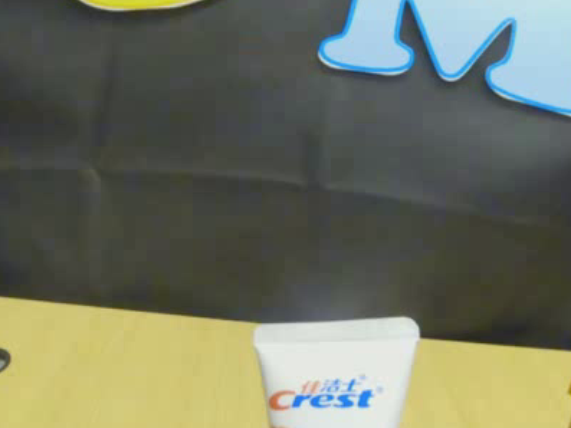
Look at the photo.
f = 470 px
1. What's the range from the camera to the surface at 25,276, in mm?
714
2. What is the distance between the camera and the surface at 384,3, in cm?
62.8
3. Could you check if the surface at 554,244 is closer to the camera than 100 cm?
Yes.
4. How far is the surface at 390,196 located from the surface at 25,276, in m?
0.629
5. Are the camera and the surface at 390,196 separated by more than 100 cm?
No.
